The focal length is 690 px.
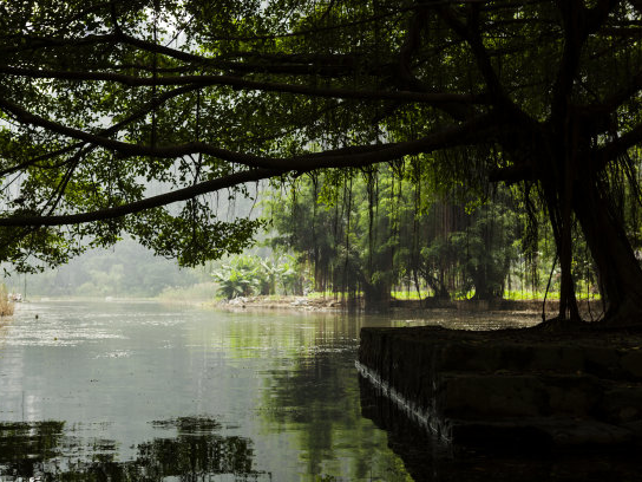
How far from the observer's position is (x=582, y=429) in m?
5.50

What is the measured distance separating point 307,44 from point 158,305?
166ft

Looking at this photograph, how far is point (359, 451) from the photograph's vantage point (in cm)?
578

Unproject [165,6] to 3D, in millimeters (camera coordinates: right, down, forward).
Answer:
(-2017, -3044, 8935)

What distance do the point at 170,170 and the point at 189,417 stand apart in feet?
24.7

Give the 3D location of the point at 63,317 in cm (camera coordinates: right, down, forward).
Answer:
(-1223, 361, 3259)

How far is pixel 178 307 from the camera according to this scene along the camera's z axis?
171 feet

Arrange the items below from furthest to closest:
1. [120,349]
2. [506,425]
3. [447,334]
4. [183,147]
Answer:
1. [120,349]
2. [447,334]
3. [183,147]
4. [506,425]

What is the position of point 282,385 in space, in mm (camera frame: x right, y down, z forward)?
(-558, 2105, 10021)

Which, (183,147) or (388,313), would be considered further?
(388,313)

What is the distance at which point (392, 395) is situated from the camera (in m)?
8.85

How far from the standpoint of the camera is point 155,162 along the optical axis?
44.3 feet

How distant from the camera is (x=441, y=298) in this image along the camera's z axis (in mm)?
40255

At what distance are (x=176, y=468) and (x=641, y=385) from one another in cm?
379

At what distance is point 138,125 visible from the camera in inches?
495

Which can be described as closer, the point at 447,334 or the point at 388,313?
the point at 447,334

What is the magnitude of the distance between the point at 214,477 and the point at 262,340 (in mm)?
14120

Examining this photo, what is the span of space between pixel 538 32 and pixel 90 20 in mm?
7160

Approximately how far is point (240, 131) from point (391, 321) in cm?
1559

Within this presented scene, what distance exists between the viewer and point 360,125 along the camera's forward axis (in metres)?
11.7

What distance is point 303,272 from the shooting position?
63493 millimetres

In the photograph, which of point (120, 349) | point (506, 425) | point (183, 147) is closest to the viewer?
point (506, 425)

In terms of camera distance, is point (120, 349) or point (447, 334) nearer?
point (447, 334)
